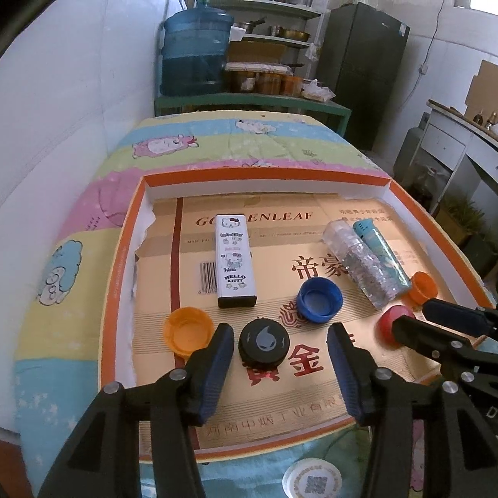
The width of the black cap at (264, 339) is 2.8 cm.
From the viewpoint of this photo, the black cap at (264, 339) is 12.8 cm away.
